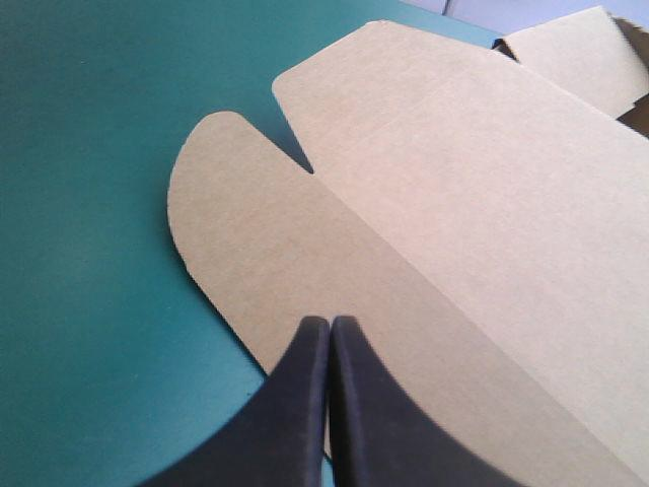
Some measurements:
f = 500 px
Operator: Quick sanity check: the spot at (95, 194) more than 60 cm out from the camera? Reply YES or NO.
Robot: NO
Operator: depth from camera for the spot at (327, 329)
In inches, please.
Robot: 4 in
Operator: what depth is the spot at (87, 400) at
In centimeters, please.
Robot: 25 cm
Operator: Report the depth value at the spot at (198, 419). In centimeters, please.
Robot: 25 cm
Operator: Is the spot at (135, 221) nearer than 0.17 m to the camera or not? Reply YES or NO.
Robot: NO
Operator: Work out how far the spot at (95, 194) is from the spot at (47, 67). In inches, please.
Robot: 7 in
